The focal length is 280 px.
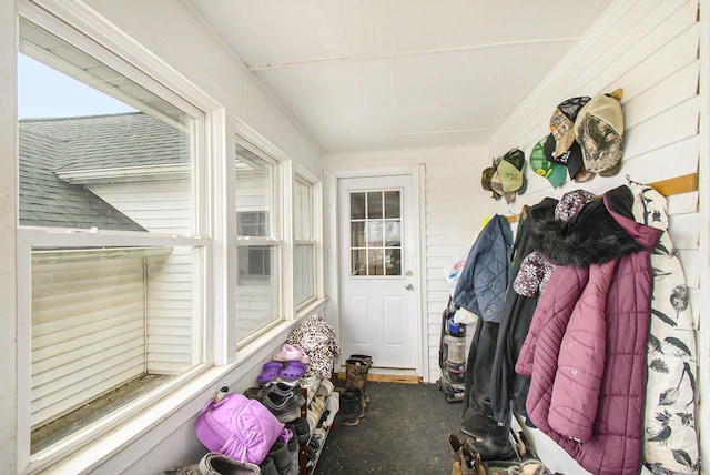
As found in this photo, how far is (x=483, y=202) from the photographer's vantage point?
287 cm

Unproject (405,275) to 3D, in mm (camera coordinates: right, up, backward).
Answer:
(544, -413, -2998)

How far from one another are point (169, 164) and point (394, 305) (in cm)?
244

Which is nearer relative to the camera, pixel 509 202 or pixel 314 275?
pixel 509 202

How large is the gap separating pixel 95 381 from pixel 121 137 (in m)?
0.84

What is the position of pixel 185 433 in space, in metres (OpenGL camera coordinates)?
(-0.66, -0.77, -1.09)

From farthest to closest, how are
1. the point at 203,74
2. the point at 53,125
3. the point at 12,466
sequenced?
1. the point at 203,74
2. the point at 53,125
3. the point at 12,466

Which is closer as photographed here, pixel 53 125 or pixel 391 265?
pixel 53 125

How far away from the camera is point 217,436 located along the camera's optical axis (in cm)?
107

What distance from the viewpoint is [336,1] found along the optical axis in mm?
1108

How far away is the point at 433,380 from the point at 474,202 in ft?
6.20

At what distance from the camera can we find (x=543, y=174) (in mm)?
1608

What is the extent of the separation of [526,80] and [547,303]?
1.41 meters

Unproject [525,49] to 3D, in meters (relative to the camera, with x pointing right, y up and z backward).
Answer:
(0.87, 0.96, -1.41)

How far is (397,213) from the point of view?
10.0ft

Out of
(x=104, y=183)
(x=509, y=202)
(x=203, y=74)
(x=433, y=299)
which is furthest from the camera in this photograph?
(x=433, y=299)

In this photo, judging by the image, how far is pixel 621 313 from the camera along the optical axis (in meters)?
0.88

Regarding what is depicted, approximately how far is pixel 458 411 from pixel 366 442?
0.89 m

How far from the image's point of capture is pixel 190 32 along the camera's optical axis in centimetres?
114

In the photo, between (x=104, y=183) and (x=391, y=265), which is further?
(x=391, y=265)

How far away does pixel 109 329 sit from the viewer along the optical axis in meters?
0.95

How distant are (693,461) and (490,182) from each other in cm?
201

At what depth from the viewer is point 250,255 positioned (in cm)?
177
